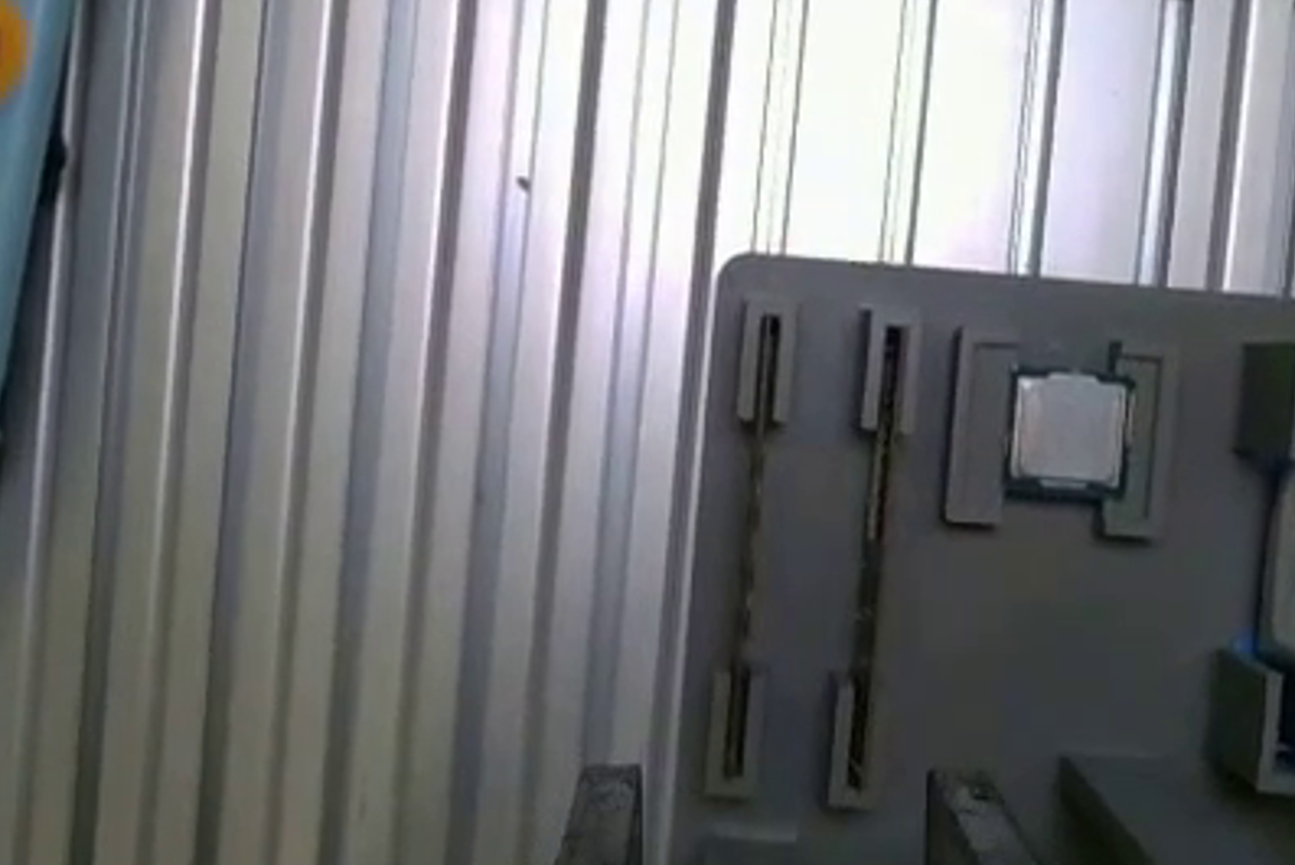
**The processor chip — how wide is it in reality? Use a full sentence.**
The width across the processor chip works out to 33 mm.

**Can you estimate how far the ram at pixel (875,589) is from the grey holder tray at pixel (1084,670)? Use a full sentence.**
Taking depth into account, the grey holder tray and the ram are 69 mm apart.

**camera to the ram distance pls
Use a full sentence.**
The distance from the camera to the ram is 387 mm.

